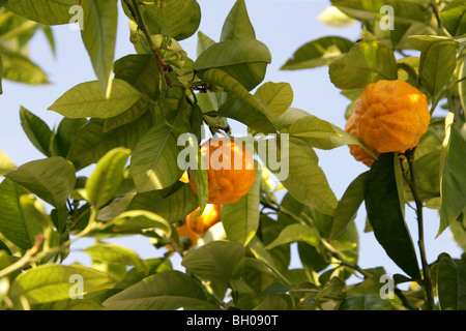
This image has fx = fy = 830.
Q1. gripper aperture needed for the ripe orange on branch at (x=388, y=118) (m)? Number only.
A1. 0.076

Q2. Give an estimate of the overall length of the green leaf at (x=389, y=214). Give it in m. Number only.
A2. 0.104

Q3. Judging from the image, how far is the green leaf at (x=389, y=214) from the ripe orange on branch at (x=388, y=118) (m)? Number only.
A3. 0.080

